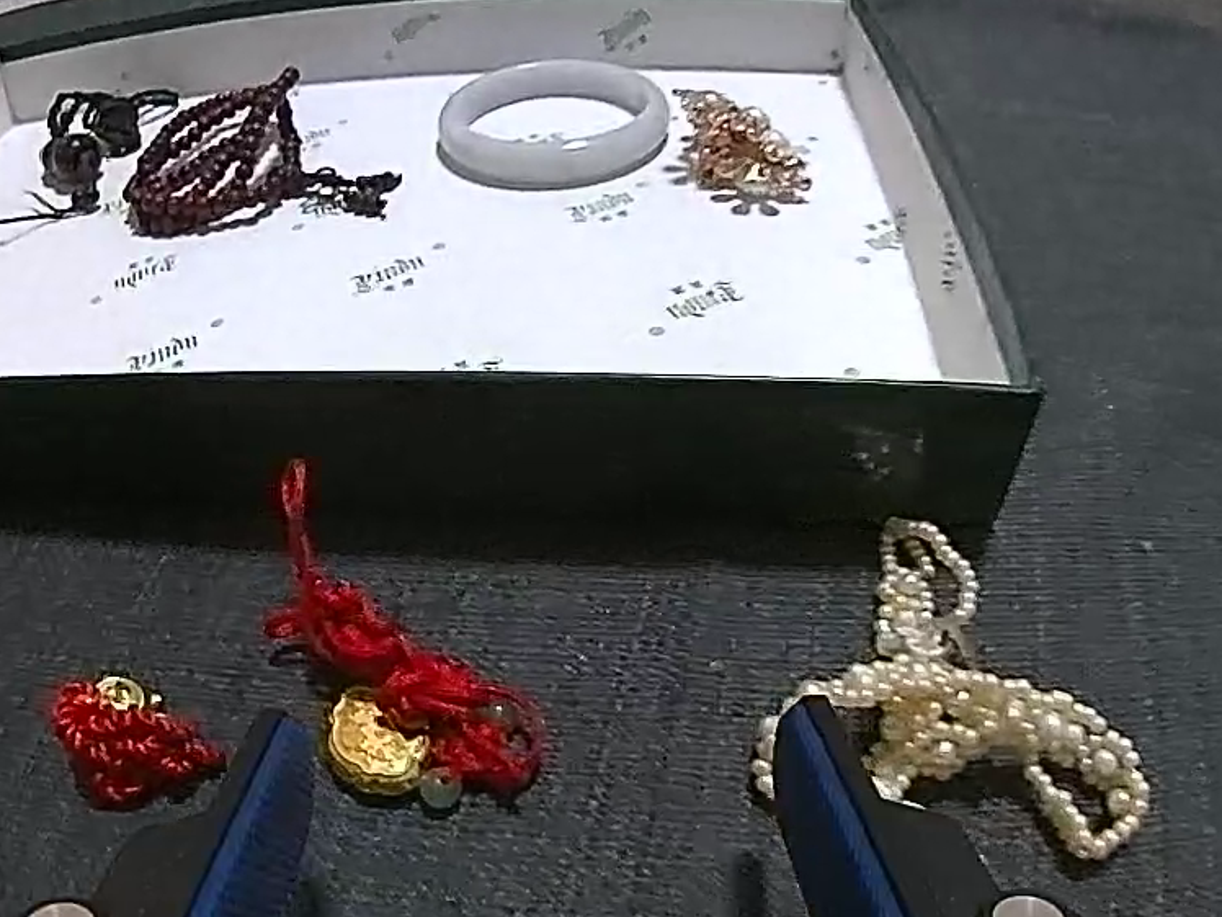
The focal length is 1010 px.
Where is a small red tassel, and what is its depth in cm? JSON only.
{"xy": [481, 729], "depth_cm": 14.6}
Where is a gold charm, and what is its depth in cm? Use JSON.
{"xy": [381, 759], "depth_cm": 14.5}
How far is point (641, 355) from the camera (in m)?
0.212
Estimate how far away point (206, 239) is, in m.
0.262
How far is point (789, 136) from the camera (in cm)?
27.9
